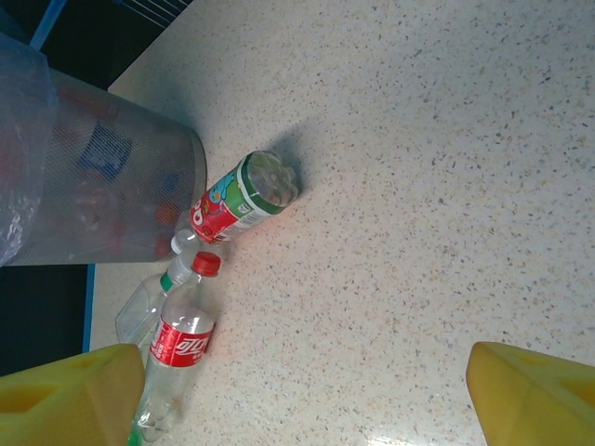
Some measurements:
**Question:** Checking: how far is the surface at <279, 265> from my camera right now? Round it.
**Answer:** 0.38 meters.

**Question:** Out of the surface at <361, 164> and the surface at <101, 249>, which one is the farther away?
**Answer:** The surface at <101, 249>.

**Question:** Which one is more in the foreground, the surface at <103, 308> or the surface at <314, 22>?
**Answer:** The surface at <314, 22>.

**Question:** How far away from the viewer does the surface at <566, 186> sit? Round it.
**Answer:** 0.22 meters.

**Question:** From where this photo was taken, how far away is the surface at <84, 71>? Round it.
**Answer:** 0.76 meters.

